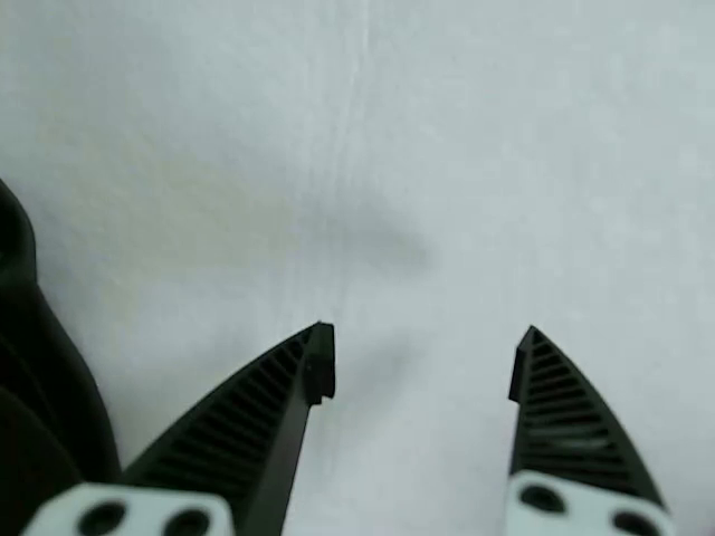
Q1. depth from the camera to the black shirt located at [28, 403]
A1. Around 15 cm.

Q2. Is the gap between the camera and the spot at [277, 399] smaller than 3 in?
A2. no

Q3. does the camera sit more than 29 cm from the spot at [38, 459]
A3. no

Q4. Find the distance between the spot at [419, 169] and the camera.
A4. Approximately 15 cm.

